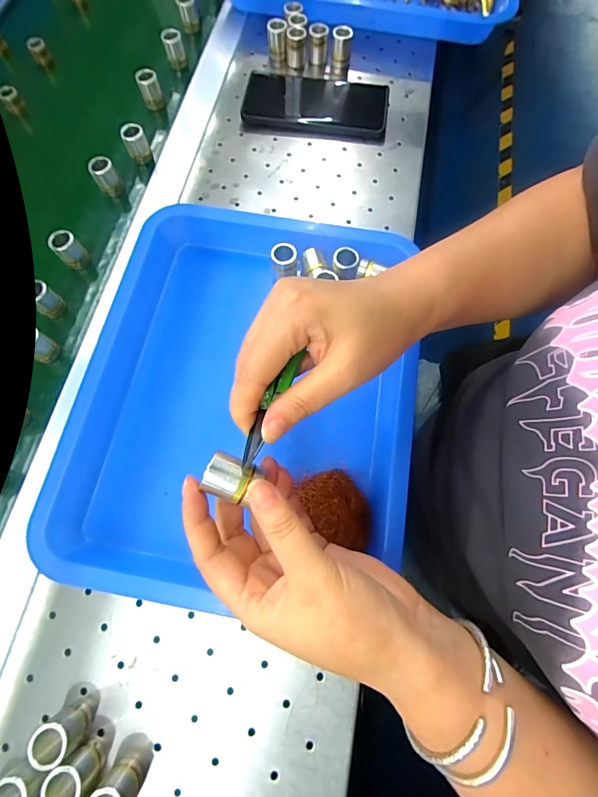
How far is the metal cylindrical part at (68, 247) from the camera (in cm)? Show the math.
Endpoints: (52, 232), (86, 266)
Actual span ≈ 4.7 cm
Apparent span = sqrt((86 - 52)^2 + (266 - 232)^2) = 48 px
Focal length ≈ 370 px
Distance = focal length * actual span / apparent span = 370 * 4.7 / 48 = 36.2 cm
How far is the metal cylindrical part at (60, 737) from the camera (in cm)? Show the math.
Endpoints: (28, 764), (91, 707)
Actual span ≈ 5.4 cm
Apparent span = sqrt((91 - 28)^2 + (764 - 707)^2) = 85 px
Distance = focal length * actual span / apparent span = 370 * 5.4 / 85 = 23.5 cm
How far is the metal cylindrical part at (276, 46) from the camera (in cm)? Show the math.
Endpoints: (276, 17), (276, 68)
Actual span ≈ 6.2 cm
Apparent span = 68 - 17 = 51 px
Distance = focal length * actual span / apparent span = 370 * 6.2 / 51 = 45.0 cm
